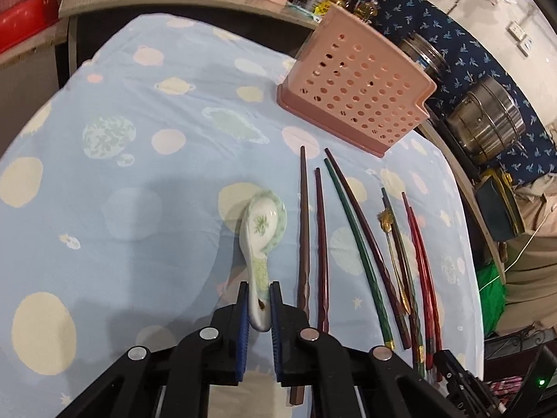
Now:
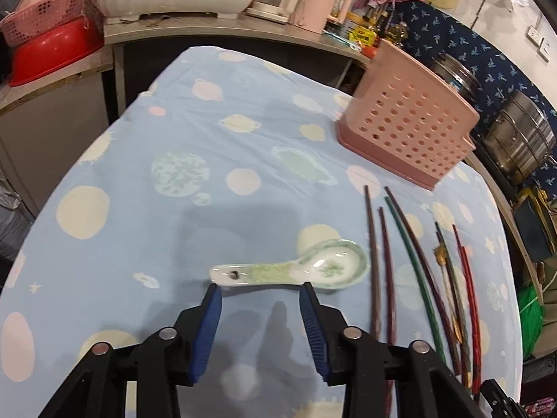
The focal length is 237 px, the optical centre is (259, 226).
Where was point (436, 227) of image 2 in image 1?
[383, 193]
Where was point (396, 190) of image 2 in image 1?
[339, 153]
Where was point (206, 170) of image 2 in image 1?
[133, 131]
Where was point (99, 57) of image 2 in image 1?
[54, 31]
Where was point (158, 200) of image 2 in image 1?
[85, 163]
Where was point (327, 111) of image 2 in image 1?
[272, 75]
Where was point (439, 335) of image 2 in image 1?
[383, 304]
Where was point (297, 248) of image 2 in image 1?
[218, 207]
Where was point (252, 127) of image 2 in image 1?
[187, 89]
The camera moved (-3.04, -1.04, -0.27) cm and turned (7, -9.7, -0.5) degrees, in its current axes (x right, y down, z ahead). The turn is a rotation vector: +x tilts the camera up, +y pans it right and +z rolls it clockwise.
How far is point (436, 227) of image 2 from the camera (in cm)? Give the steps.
Match in image 1: (383, 193)
Lens distortion: too large to triangulate
Depth ≈ 24.7 cm
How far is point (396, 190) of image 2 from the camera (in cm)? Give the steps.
Match in image 1: (339, 153)
Lens distortion: too large to triangulate
Depth ≈ 26.1 cm
